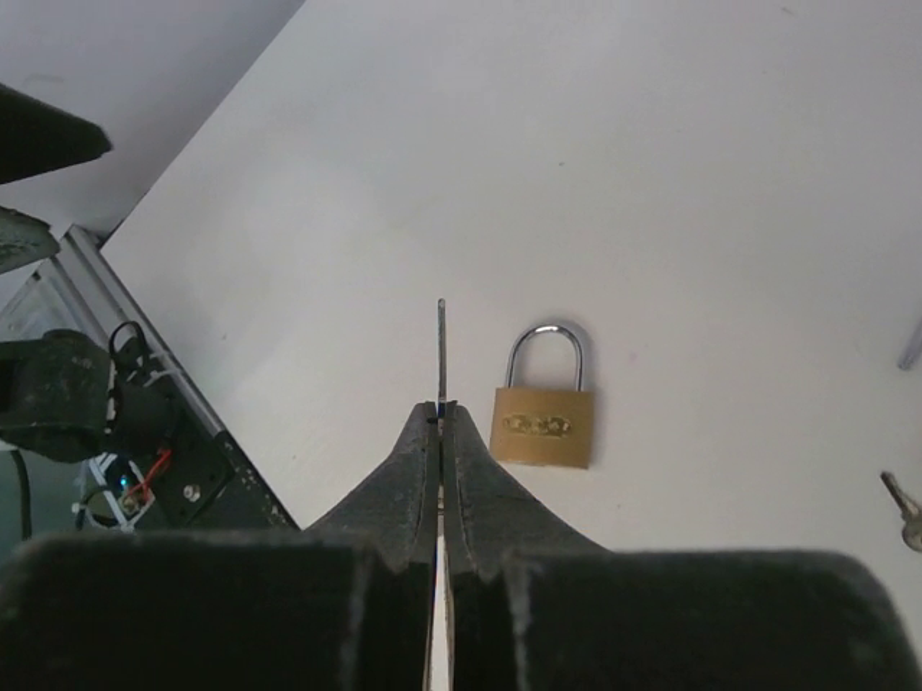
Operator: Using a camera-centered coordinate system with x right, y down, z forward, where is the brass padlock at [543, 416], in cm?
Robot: (6.2, 4.7, 40.9)
